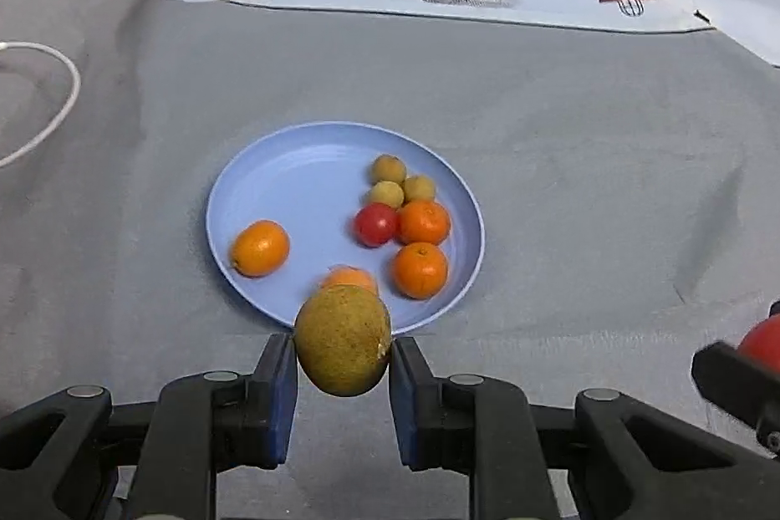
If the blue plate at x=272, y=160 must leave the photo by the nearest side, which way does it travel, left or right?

left

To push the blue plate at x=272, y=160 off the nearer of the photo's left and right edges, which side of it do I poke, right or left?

right

